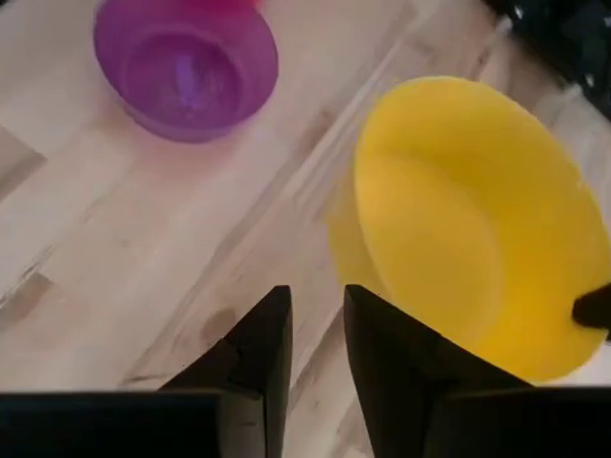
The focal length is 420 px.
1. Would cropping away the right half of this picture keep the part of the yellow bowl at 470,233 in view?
no
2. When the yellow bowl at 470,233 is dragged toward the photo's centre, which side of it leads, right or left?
left
